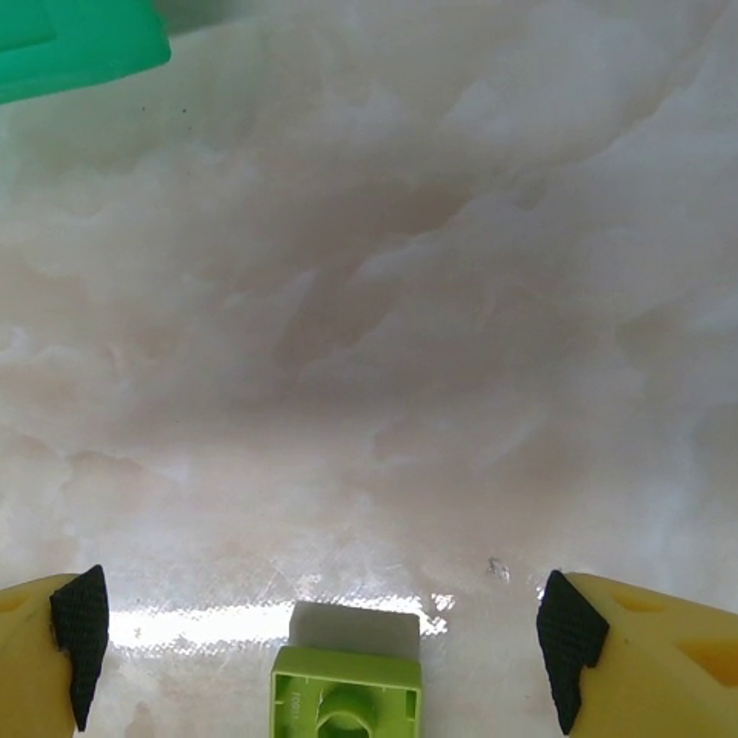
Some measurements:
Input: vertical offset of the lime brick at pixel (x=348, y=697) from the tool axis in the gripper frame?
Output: Shift 4.5 centimeters down.
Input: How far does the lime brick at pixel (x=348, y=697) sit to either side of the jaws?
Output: Approximately 0.6 centimeters to the right.
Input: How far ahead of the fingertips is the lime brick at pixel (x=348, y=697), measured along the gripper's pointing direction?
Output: It's 1.7 centimeters.
